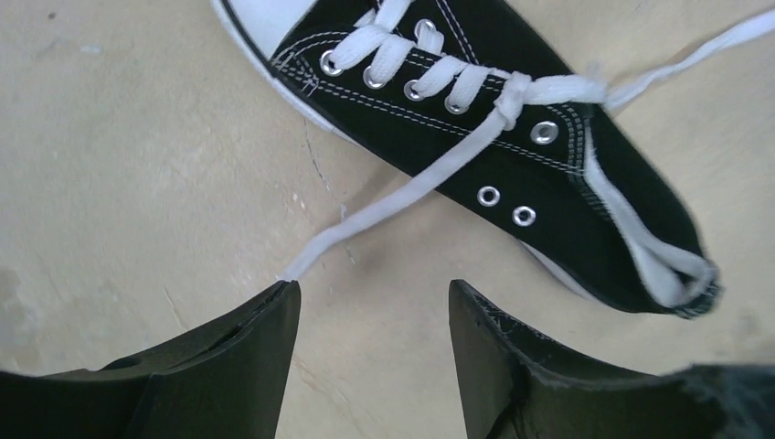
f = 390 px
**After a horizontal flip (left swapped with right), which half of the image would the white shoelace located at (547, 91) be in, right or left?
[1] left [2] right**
[1]

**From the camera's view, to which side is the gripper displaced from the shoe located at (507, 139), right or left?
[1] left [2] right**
[1]

